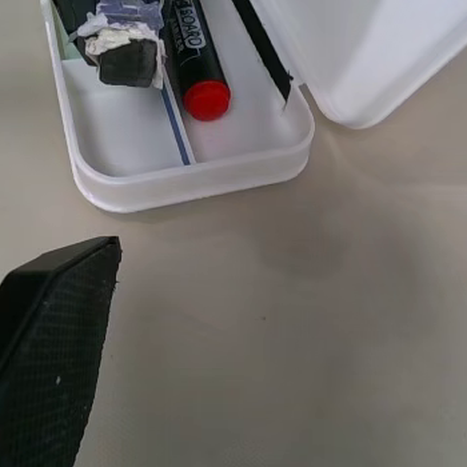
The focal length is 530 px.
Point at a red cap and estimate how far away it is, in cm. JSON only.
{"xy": [207, 98], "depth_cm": 20.0}
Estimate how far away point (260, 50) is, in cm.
22.9
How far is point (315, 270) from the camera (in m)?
0.18
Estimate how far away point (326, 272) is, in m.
0.18
